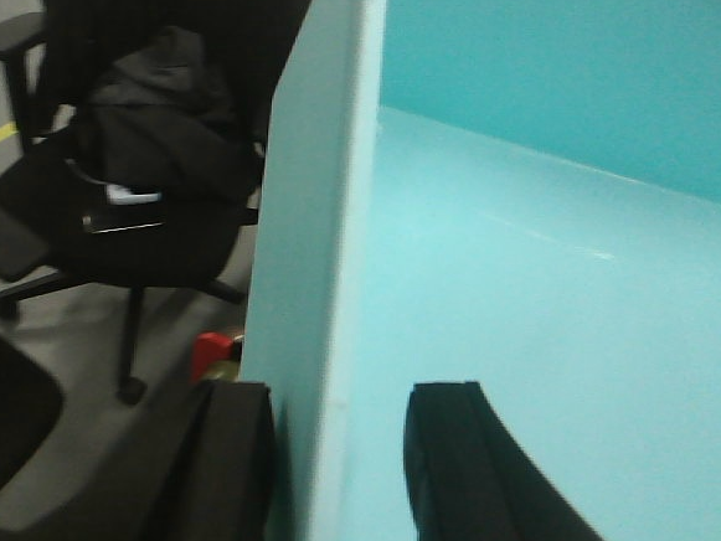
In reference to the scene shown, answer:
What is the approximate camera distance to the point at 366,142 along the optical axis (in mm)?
115

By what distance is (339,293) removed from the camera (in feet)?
0.356

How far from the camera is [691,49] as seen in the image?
24.5 centimetres

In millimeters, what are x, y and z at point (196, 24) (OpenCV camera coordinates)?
(-315, -474, 1156)

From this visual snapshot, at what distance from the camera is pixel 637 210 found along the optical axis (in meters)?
0.255

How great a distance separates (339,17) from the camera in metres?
0.152

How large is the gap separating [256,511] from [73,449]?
1.397 m

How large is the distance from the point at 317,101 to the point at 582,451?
0.515 feet

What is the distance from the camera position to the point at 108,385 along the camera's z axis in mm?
1436

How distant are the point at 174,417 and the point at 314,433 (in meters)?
0.023

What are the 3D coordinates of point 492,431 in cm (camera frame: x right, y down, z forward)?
(2.0, 2.4, 9.4)

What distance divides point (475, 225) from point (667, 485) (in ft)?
0.379

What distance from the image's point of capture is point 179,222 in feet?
3.963

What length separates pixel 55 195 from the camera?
3.838 feet

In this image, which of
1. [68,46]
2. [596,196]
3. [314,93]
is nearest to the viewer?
[314,93]

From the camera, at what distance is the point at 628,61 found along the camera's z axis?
24.5cm

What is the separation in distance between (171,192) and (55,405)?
490mm

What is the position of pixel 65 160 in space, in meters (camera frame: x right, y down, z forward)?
(-0.610, -0.227, 1.240)

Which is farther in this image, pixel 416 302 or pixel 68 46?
pixel 68 46

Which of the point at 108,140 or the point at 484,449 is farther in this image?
the point at 108,140

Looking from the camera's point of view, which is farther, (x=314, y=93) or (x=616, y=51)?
(x=616, y=51)

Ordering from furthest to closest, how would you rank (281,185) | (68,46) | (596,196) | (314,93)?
(68,46) → (596,196) → (281,185) → (314,93)

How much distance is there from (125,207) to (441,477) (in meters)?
1.221
